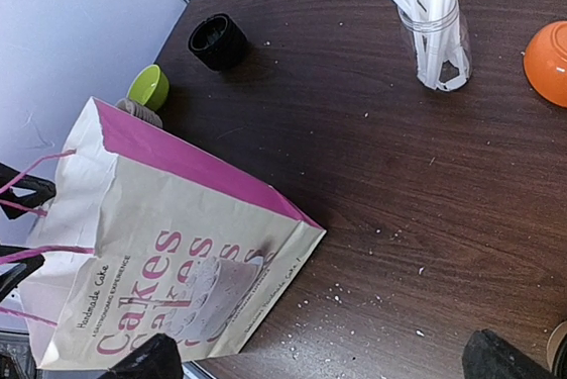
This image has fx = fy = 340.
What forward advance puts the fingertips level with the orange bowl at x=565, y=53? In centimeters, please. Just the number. 25.5
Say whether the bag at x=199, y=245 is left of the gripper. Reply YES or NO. YES
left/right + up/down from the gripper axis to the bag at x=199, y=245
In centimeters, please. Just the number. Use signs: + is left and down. 9.3, 6.2
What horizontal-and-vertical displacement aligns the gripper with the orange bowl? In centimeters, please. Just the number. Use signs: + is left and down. -26.8, -9.3
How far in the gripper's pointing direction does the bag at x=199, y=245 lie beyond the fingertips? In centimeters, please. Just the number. 14.5
